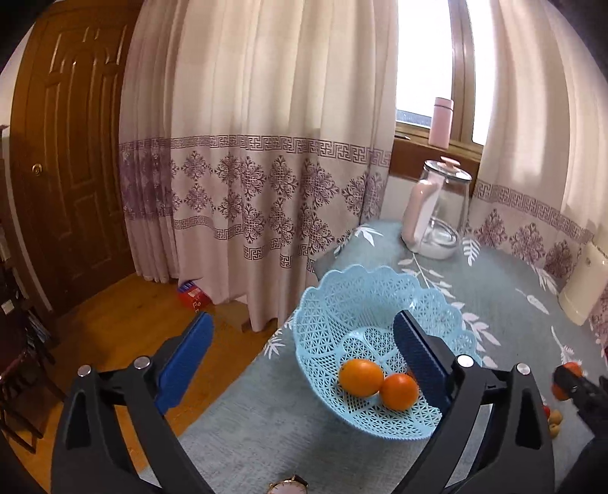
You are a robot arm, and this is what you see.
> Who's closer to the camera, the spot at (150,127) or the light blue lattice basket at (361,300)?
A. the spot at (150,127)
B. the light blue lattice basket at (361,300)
B.
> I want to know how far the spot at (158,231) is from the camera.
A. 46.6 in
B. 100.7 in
A.
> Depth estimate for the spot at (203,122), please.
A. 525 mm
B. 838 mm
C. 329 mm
B.
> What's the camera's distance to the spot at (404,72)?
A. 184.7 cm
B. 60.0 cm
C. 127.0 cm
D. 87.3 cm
B.
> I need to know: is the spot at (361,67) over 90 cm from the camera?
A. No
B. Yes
A.
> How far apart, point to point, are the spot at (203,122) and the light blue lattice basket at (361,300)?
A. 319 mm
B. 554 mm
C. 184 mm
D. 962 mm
D.
